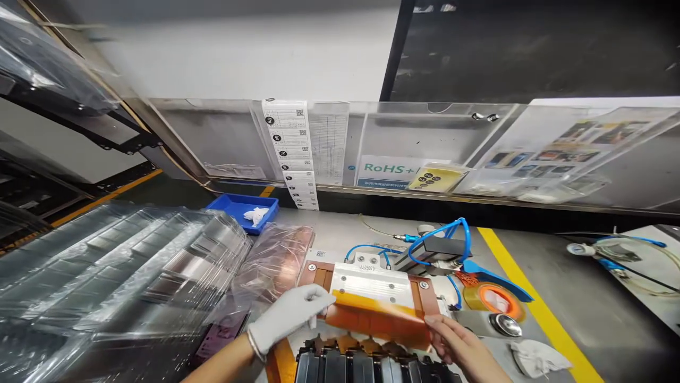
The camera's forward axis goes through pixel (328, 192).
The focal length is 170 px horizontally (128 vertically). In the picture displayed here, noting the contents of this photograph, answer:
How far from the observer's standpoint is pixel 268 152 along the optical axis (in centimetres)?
46.6

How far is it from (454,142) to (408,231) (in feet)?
1.29

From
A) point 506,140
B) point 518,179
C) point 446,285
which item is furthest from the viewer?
point 446,285

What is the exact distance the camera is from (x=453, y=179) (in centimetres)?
42.8

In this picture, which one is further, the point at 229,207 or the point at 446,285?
the point at 229,207

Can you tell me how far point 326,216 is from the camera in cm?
69.7

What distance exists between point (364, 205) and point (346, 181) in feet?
4.05

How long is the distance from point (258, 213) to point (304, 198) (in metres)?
0.17

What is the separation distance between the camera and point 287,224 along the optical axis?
602 millimetres

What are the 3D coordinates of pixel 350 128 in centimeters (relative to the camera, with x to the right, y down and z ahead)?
(4.8, -18.7, 37.2)

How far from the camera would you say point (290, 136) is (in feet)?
1.27

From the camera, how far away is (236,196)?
0.69 meters

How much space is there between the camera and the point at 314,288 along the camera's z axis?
0.31 m

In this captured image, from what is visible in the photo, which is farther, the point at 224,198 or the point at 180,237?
the point at 224,198

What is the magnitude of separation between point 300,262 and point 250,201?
38.0 centimetres

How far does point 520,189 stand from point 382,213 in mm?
1232

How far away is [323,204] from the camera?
186.1cm

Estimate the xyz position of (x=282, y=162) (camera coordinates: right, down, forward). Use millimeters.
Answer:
(-127, -109, 459)

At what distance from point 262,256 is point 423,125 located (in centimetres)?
59.7

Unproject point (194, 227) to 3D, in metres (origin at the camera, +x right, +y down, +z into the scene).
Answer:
(-0.341, 0.117, 0.426)

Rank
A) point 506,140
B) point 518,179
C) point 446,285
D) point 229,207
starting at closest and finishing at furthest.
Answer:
1. point 506,140
2. point 518,179
3. point 446,285
4. point 229,207

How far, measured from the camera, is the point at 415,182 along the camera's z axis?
46.1 centimetres

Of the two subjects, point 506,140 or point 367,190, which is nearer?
point 506,140
